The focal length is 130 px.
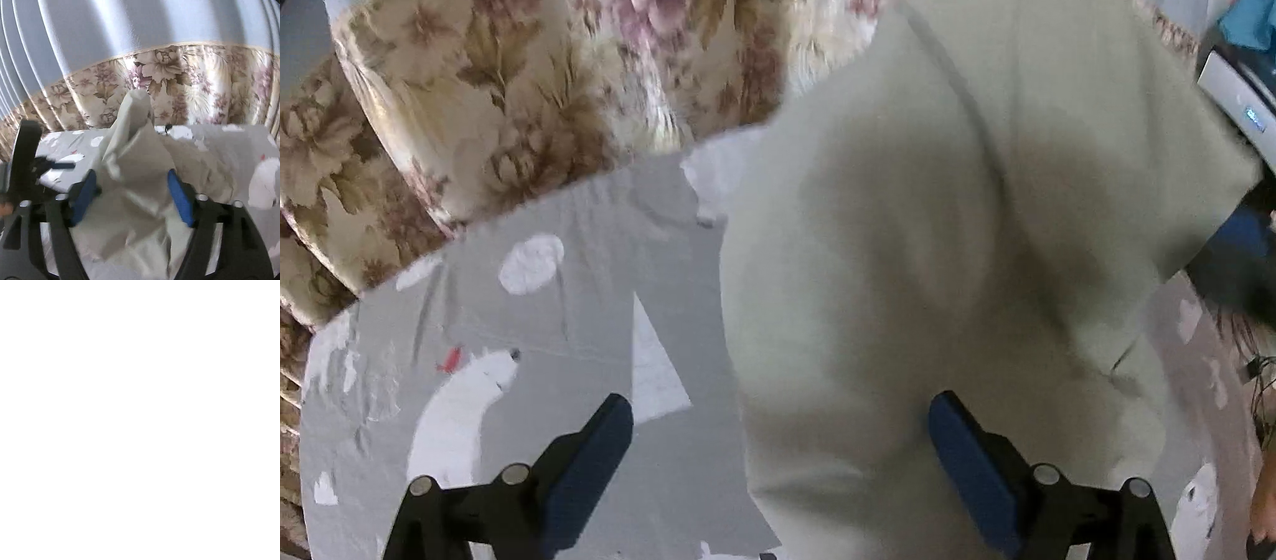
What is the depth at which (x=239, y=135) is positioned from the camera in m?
0.303

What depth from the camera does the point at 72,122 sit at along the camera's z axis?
0.624 m

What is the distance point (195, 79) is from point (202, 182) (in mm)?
334

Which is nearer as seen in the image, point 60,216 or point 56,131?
point 60,216

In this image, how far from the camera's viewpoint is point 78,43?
1.108ft

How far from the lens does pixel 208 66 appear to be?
1.029 feet

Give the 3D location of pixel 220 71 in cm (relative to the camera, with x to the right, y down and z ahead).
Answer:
(23.6, -19.3, 29.5)

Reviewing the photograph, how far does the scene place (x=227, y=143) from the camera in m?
0.298

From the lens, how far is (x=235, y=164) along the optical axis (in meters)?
0.243

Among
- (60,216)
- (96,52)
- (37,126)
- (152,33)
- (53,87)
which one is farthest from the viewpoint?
(53,87)

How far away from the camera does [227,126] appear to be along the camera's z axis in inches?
13.59

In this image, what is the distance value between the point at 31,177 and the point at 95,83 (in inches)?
16.95

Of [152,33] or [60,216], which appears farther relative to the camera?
[152,33]

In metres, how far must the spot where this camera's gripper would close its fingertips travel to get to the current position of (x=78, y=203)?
0.065

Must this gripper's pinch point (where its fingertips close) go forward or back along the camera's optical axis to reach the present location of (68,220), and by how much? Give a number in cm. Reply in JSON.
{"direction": "back", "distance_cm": 7.2}

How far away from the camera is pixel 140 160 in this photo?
0.127 meters

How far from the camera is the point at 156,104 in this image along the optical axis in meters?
0.456

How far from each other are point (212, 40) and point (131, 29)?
235 millimetres

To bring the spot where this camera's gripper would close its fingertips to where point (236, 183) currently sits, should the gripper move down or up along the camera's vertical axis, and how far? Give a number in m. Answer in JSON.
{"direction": "down", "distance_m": 0.055}

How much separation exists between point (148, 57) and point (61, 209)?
1.381 feet

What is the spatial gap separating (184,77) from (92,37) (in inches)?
14.21

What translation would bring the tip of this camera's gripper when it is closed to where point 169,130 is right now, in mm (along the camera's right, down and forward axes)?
(98, -65, 272)

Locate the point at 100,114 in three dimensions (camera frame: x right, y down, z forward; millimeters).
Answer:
(-162, -104, 519)

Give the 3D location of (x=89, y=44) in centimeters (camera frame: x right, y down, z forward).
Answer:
(-17.3, -33.8, 35.5)

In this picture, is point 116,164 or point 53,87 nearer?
point 116,164

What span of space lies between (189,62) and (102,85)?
1.091 feet

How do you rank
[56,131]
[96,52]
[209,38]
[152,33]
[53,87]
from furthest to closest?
[56,131] > [53,87] > [96,52] > [152,33] > [209,38]
